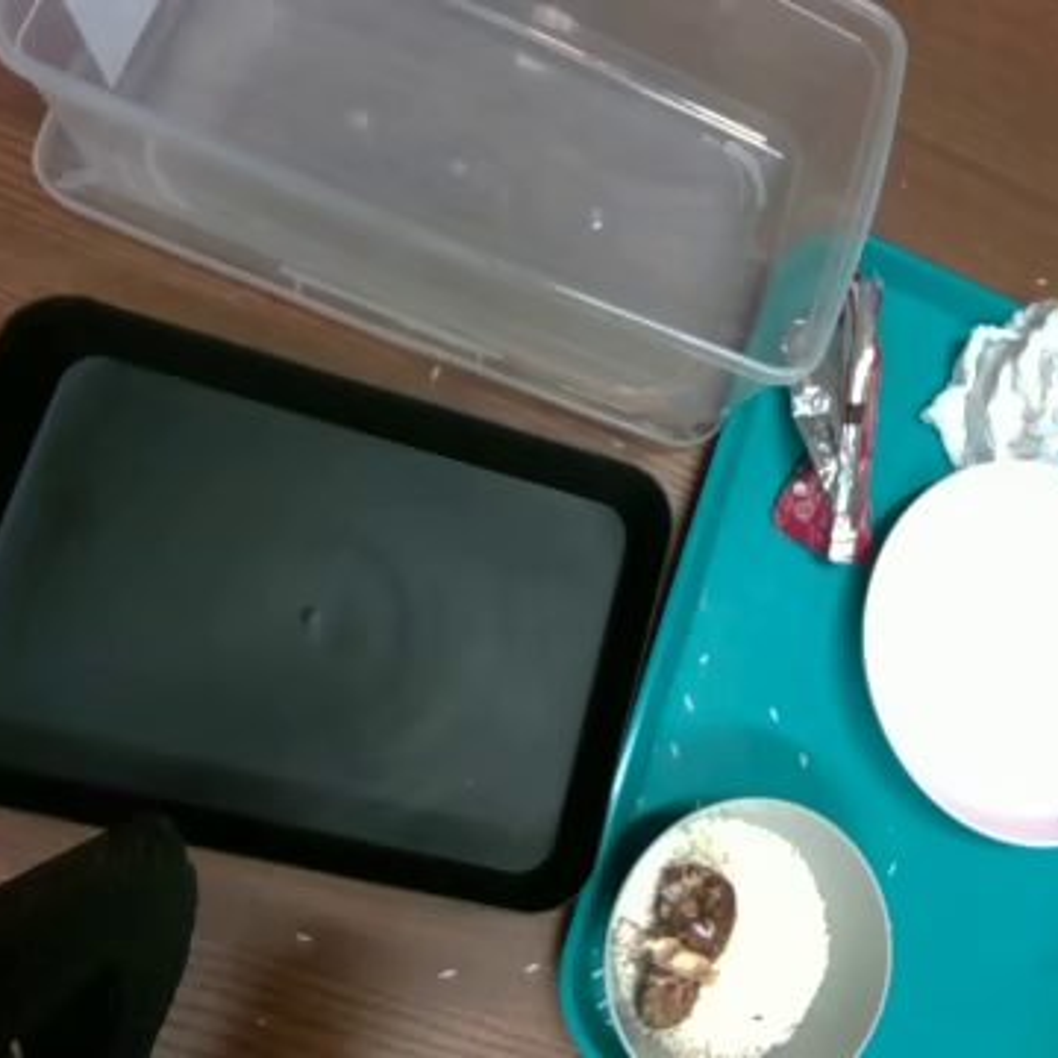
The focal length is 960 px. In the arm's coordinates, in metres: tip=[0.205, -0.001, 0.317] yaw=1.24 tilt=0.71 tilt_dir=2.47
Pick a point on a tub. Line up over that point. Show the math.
Tub: at (448, 177)
Going straight down, the gripper lands at: (429, 761)
Offset right in the picture ~ -0.007 m
Offset up in the picture ~ 0.268 m
Picture right, in the arm's axes = (cos(yaw), sin(yaw)) = (cos(1.24), sin(1.24)) = (0.325, 0.946)
Picture up, in the arm's axes = (-sin(yaw), cos(yaw)) = (-0.946, 0.325)
Move = offset right * picture right + offset up * picture up = -0.007 * (0.325, 0.946) + 0.268 * (-0.946, 0.325) = (-0.256, 0.080) m
Target = tip + move = (0.205, -0.001) + (-0.256, 0.080) = (-0.051, 0.079) m
Length of the move = sqrt((-0.256)**2 + 0.080**2) = 0.268 m
Lined up to begin with (within 0.02 m)? 0.268 >= 0.02, so no
